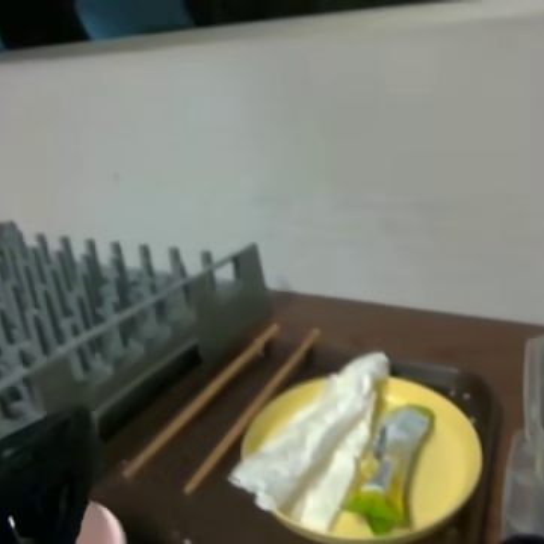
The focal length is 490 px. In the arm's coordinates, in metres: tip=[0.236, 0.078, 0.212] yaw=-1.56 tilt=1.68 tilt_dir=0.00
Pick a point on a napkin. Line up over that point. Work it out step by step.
Napkin: at (306, 438)
Spot straight below the gripper: below the image
Error right in the image: about -0.038 m
Error up in the image: about 0.239 m
Image right, in the arm's axes = (cos(yaw), sin(yaw)) = (cos(-1.56), sin(-1.56)) = (0.011, -1.000)
Image up, in the arm's axes = (-sin(yaw), cos(yaw)) = (1.000, 0.011)
Move = error right * image right + error up * image up = -0.038 * (0.011, -1.000) + 0.239 * (1.000, 0.011) = (0.239, 0.041) m
Goal = tip + move = (0.236, 0.078) + (0.239, 0.041) = (0.475, 0.119) m
Distance to move = sqrt(0.239^2 + 0.041^2) = 0.242 m
Lined up to begin with (within 0.02 m)? 0.242 >= 0.02, so no
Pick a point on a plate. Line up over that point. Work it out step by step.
Plate: at (442, 431)
Spot straight below the gripper: below the image
Error right in the image: about 0.071 m
Error up in the image: about 0.266 m
Image right, in the arm's axes = (cos(yaw), sin(yaw)) = (cos(-1.56), sin(-1.56)) = (0.011, -1.000)
Image up, in the arm's axes = (-sin(yaw), cos(yaw)) = (1.000, 0.011)
Move = error right * image right + error up * image up = 0.071 * (0.011, -1.000) + 0.266 * (1.000, 0.011) = (0.267, -0.068) m
Goal = tip + move = (0.236, 0.078) + (0.267, -0.068) = (0.503, 0.010) m
Distance to move = sqrt(0.267^2 + (-0.068)^2) = 0.276 m
Lined up to begin with (within 0.02 m)? 0.276 >= 0.02, so no
